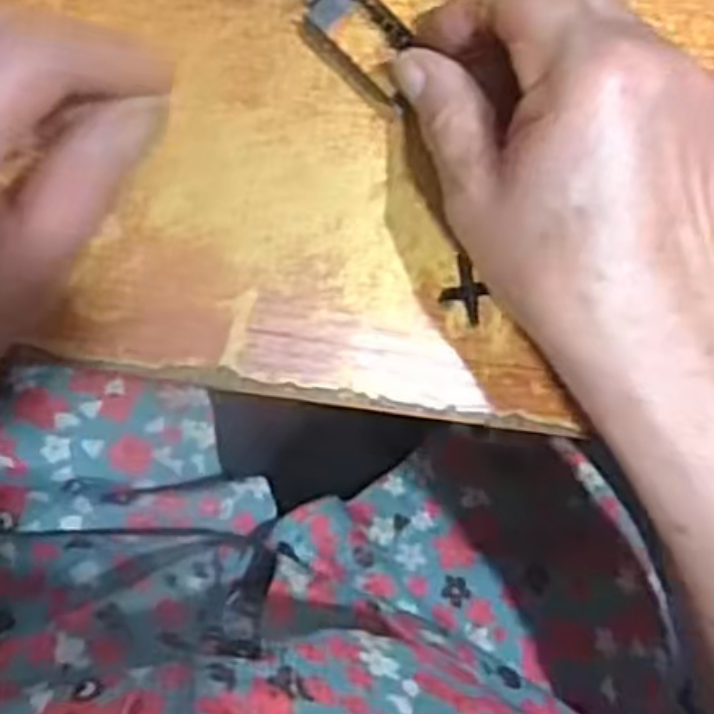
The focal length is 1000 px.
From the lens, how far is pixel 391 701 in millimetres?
275

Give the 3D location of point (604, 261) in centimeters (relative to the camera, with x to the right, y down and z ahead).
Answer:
(6.3, -2.6, 26.7)

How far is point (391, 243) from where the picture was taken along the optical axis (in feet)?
1.091

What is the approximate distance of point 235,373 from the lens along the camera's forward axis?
1.064ft

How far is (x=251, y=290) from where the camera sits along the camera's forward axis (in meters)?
0.324

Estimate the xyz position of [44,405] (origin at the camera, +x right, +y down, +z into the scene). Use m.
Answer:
(-0.129, 0.019, 0.404)

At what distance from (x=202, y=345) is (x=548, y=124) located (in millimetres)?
128

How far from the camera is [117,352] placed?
0.316 metres

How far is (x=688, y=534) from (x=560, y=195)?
0.318ft

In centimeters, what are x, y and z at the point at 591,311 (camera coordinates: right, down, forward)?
(6.0, -1.3, 27.2)

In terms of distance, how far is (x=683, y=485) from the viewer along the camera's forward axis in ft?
0.917

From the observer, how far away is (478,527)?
435 mm

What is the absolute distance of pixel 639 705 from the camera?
17.17 inches

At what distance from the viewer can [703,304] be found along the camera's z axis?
276mm
